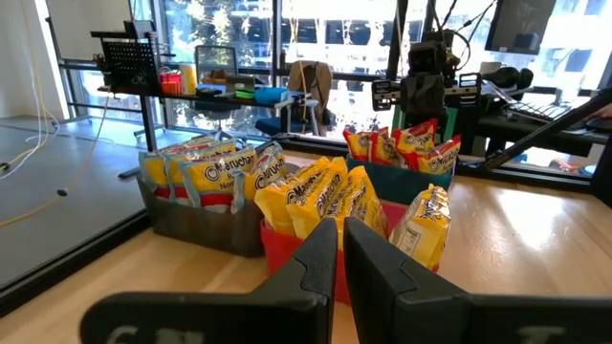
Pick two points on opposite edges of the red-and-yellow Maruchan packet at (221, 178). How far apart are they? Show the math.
Real size ~ 6.5 cm
Edges: (217, 158), (228, 206)
Apparent size = sqrt((228 - 217)**2 + (206 - 158)**2) = 49 px
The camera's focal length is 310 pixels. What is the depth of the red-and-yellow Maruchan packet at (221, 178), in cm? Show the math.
Depth = focal length * real size / apparent size = 310 * 6.5 / 49 = 41.1 cm
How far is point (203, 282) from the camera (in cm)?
34.3
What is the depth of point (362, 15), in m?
2.947
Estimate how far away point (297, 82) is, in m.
2.861
